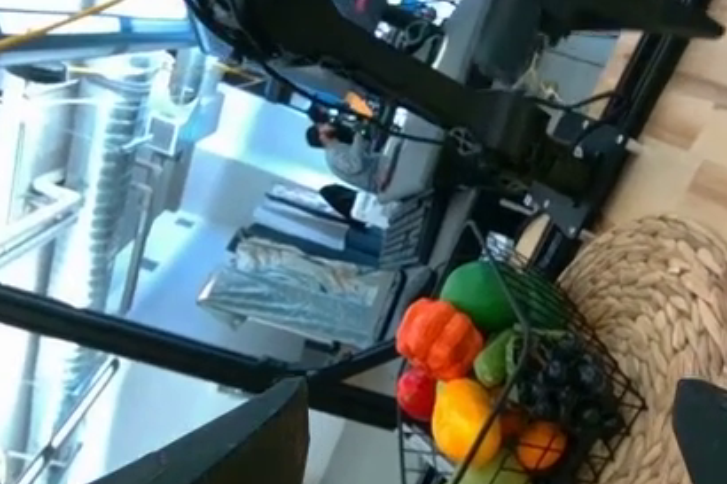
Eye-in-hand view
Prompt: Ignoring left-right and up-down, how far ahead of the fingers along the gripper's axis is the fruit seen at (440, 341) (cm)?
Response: 35.9 cm

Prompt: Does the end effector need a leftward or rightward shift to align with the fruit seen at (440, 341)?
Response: left

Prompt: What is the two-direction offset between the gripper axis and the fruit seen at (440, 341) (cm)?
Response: 1.5 cm to the left and 15.1 cm down

